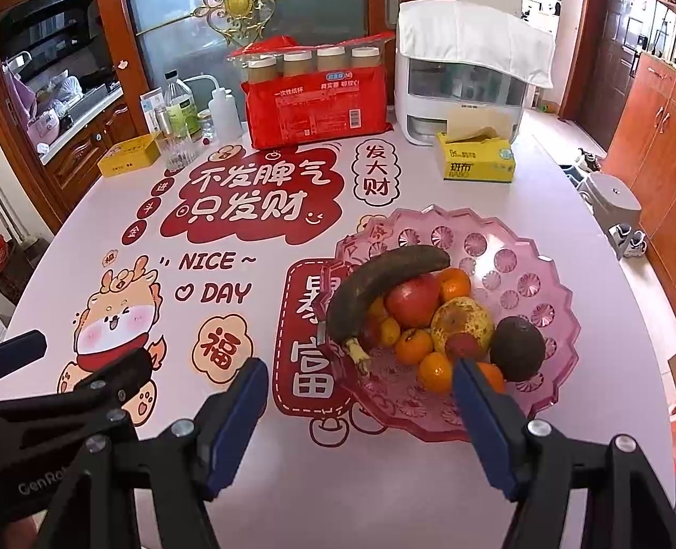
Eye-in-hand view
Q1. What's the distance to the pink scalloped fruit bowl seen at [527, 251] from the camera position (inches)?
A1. 13.3 inches.

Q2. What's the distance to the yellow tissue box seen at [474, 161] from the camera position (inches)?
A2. 19.3 inches.

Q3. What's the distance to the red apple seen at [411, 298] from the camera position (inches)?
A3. 12.4 inches.

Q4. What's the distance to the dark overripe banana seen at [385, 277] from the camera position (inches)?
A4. 11.8 inches.

